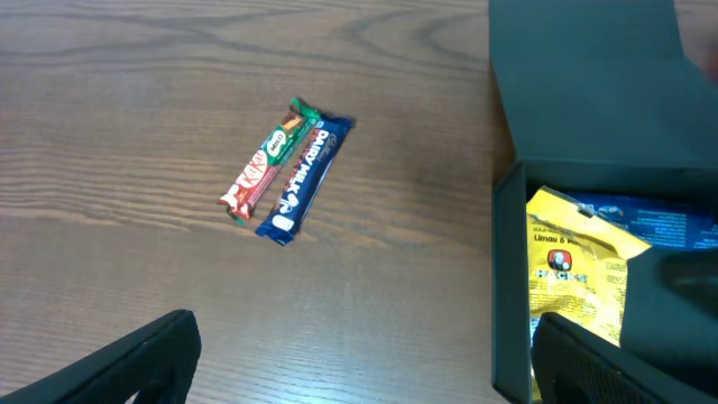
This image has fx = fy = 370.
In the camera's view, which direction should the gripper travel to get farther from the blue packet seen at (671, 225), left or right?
left

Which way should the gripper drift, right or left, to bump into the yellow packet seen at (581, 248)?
right

